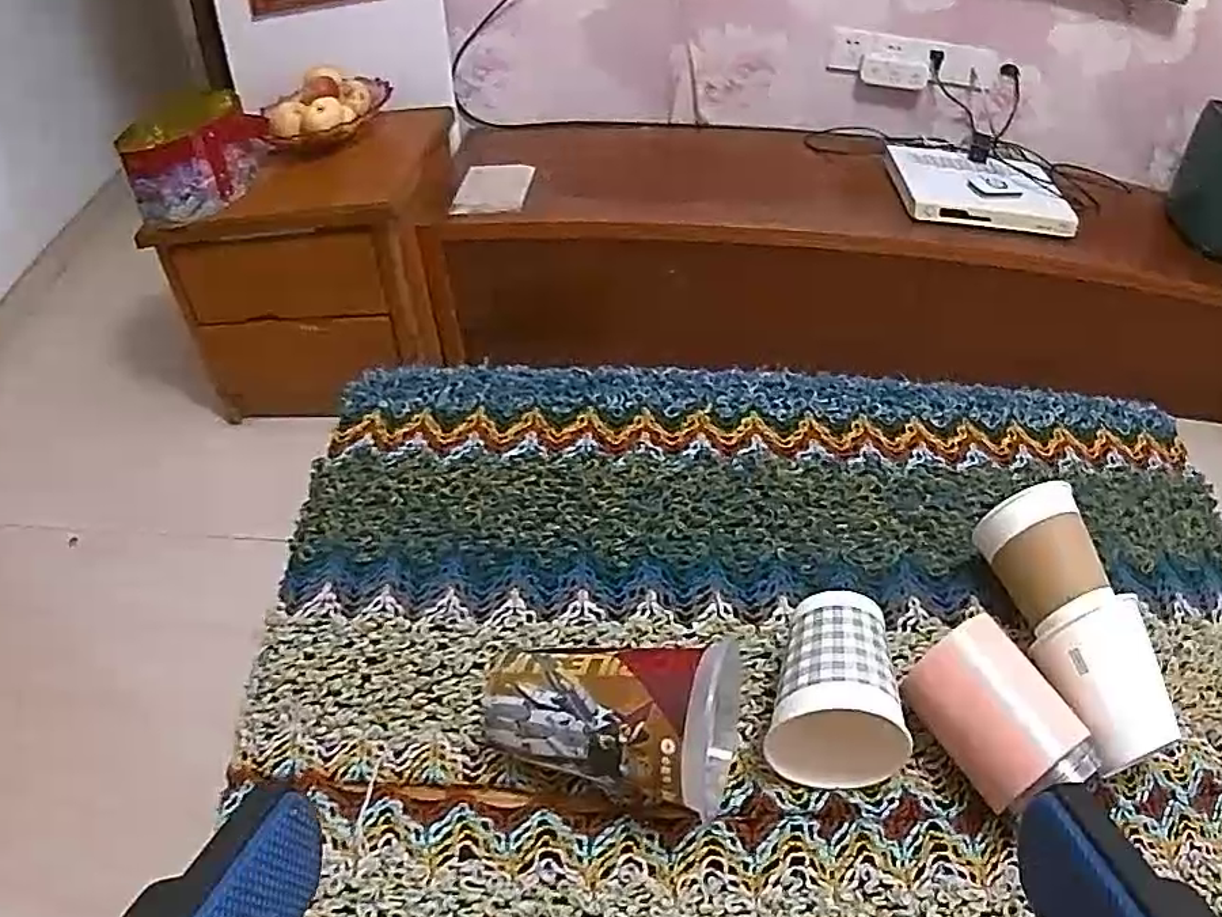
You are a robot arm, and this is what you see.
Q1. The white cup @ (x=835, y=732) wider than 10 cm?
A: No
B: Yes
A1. A

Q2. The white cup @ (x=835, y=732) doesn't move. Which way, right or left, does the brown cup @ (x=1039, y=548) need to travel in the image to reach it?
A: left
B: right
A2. A

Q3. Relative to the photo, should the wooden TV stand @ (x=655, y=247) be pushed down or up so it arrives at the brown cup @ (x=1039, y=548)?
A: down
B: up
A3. A

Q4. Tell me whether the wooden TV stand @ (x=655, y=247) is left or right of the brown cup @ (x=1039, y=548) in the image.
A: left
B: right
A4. A

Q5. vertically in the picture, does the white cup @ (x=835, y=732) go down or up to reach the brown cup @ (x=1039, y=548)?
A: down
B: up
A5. B

